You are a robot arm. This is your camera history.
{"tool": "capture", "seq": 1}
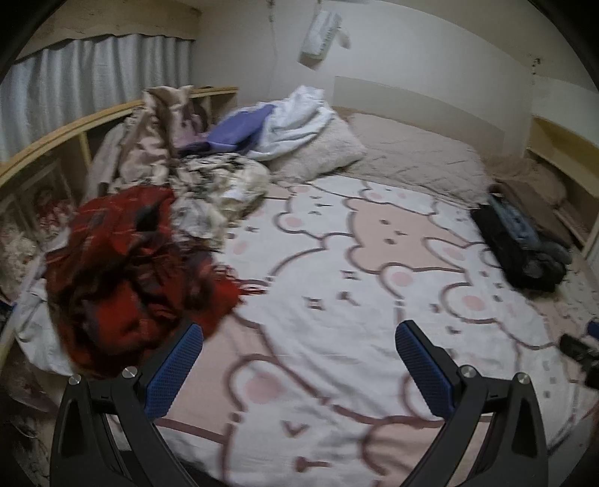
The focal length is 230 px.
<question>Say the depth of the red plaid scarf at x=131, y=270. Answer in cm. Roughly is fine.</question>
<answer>25cm</answer>
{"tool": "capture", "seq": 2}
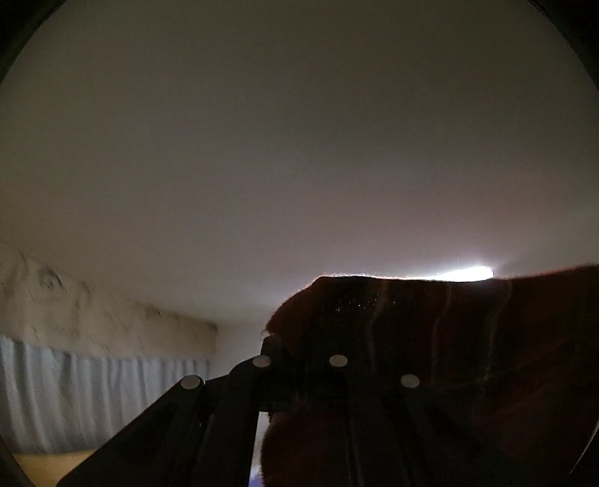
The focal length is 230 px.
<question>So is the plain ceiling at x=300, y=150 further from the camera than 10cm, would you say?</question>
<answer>yes</answer>
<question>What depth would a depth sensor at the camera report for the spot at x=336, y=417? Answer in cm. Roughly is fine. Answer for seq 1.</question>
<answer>22cm</answer>
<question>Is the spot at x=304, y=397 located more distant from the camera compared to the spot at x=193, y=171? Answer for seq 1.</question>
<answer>no</answer>
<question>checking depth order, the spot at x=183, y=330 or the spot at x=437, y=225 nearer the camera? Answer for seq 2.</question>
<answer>the spot at x=437, y=225</answer>
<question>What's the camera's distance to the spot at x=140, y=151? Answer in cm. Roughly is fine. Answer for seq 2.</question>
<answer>14cm</answer>
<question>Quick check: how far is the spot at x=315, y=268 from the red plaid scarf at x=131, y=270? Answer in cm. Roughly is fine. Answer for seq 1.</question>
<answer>32cm</answer>
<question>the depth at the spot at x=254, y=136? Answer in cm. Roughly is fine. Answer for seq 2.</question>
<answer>14cm</answer>
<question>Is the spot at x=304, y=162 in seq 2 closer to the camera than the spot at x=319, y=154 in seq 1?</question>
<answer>yes</answer>
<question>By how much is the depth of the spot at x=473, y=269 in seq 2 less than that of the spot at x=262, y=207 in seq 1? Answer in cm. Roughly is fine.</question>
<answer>22cm</answer>
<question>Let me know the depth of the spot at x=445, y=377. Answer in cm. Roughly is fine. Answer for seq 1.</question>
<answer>6cm</answer>
